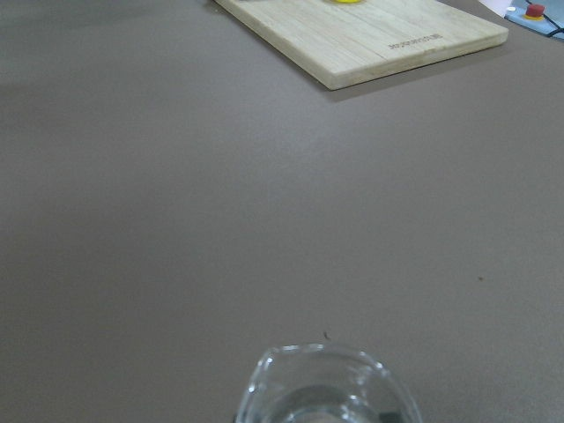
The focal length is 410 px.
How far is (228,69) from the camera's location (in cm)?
41.9

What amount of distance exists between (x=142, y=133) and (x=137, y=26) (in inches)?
9.77

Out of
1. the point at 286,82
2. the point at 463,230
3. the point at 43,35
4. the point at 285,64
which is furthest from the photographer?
the point at 43,35

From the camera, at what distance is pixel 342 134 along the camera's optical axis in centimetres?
33.2

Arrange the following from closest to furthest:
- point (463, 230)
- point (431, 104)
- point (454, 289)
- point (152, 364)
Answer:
point (152, 364), point (454, 289), point (463, 230), point (431, 104)

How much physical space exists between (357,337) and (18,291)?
18.2cm

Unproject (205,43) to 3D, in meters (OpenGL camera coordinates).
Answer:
(-0.089, 0.191, -0.467)

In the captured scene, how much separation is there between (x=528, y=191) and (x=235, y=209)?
0.664ft

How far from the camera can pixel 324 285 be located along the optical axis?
0.22 meters

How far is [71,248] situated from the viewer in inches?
9.55

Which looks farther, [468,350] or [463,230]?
[463,230]

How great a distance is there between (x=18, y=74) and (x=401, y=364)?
0.44 m

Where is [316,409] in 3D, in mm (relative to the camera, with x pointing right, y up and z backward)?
(14, -82, -168)

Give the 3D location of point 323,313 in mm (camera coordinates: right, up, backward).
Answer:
(21, -54, -212)

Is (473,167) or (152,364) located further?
(473,167)

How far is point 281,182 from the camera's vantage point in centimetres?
28.8

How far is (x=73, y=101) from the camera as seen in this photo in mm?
369

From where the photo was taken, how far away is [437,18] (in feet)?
1.58

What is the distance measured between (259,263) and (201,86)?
0.23 m

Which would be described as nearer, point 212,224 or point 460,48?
point 212,224

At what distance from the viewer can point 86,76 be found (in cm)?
40.6

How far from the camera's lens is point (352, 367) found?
18.6 centimetres

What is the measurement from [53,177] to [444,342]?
10.80 inches
